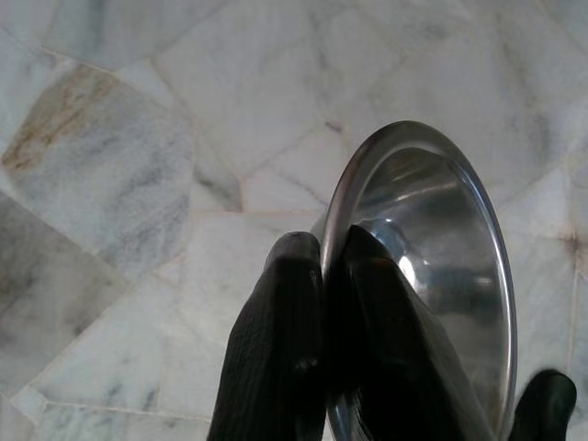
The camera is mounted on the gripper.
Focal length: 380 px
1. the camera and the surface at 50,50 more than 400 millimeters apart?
yep
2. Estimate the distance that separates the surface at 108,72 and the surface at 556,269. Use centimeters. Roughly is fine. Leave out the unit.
96
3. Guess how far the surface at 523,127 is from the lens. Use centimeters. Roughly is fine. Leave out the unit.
67
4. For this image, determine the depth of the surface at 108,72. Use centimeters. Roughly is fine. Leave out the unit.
80
